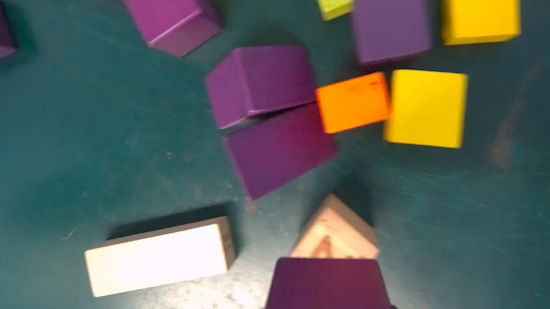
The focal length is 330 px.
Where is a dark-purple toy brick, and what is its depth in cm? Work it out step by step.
Location: (391, 10)
Opposite edges: (352, 32), (427, 17)
Span in pixels = √((427 − 352)² + (32 − 17)²) = 76 px
Physical span ≈ 3.2 cm
Distance = focal length × physical span / span in pixels = 330 × 3.2 / 76 = 13.9 cm
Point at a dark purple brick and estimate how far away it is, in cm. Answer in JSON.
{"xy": [277, 150], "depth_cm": 15.2}
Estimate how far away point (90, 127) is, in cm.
18.5
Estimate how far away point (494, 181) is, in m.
0.169
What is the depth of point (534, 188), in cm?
16.8
